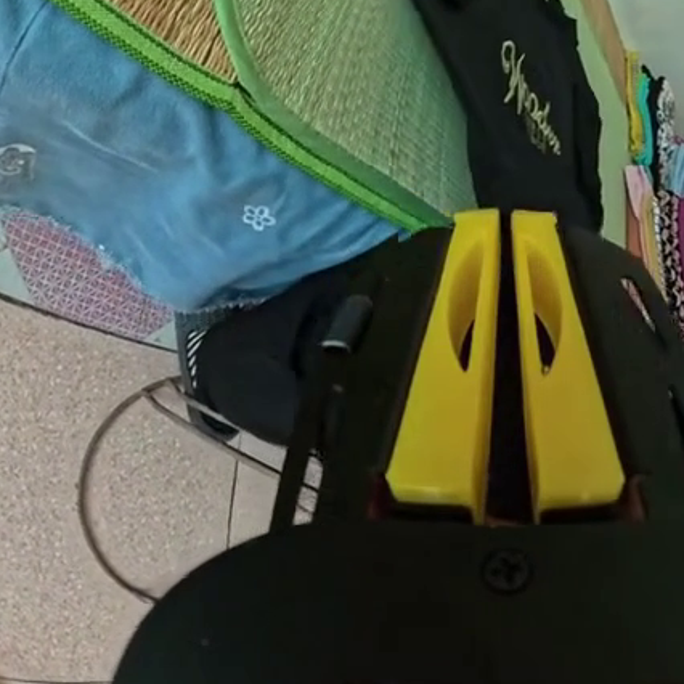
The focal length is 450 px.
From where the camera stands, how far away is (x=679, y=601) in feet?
0.136

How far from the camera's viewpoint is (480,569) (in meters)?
0.054

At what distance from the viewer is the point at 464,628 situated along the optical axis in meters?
0.049

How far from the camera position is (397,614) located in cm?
5.3

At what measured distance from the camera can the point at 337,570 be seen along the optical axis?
0.059m

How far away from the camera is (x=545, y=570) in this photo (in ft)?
0.166

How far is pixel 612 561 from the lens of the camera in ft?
0.157
